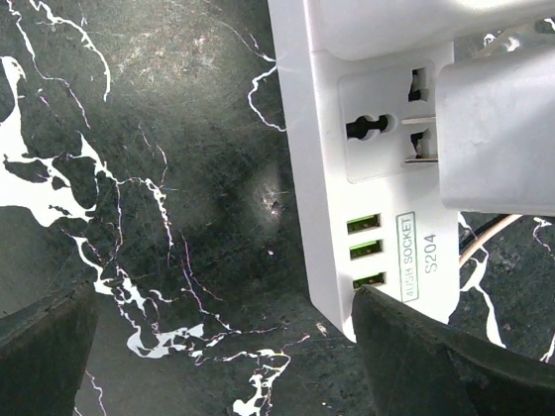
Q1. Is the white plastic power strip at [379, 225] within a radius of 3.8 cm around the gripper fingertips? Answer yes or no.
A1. No

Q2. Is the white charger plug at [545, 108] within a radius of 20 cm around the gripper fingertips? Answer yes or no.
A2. Yes

